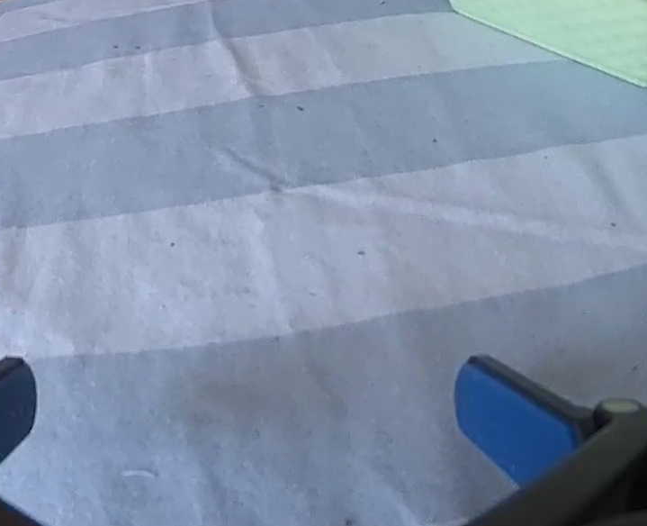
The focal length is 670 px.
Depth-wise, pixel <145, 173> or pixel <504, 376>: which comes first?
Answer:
That would be pixel <504, 376>.
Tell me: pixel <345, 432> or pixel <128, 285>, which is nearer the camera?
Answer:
The nearer one is pixel <345, 432>.
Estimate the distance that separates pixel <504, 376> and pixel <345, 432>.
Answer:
Close to 0.054 metres.
